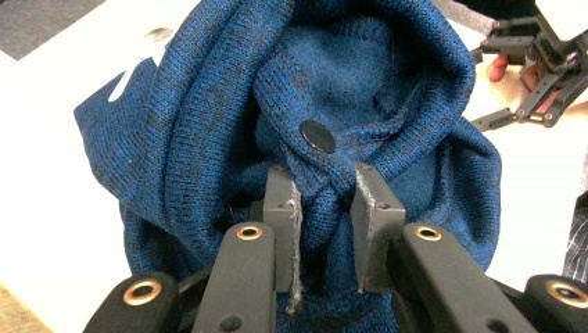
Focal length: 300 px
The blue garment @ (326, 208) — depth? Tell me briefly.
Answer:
Along the camera's viewing axis, the blue garment @ (326, 208) is 9.4 centimetres out.
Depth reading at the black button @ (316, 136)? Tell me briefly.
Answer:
The black button @ (316, 136) lies at roughly 9.5 centimetres from the camera.
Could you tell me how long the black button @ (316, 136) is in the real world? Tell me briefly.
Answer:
Tip to tip, the black button @ (316, 136) measures about 1.4 centimetres.
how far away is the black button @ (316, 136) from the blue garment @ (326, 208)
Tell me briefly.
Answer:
The blue garment @ (326, 208) and the black button @ (316, 136) are 2.3 centimetres apart.
